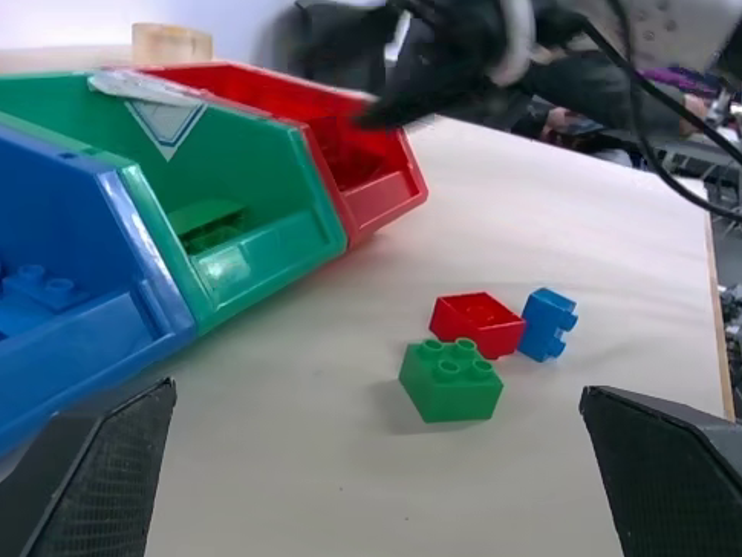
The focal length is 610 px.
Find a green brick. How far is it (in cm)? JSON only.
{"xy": [450, 383], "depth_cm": 24.3}
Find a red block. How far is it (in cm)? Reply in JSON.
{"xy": [475, 315], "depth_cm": 29.8}
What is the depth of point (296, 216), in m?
0.292
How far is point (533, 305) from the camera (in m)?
0.298
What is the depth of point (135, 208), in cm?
21.0
